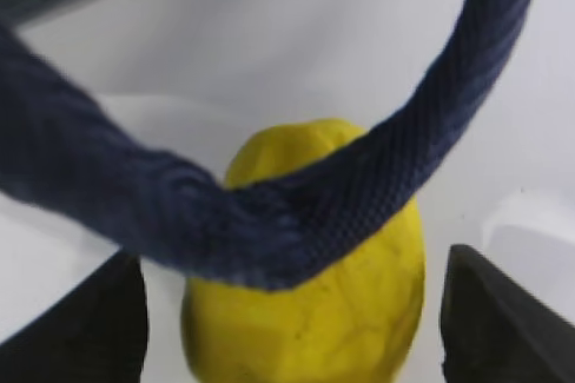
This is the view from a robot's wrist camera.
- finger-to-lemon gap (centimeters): 2.6
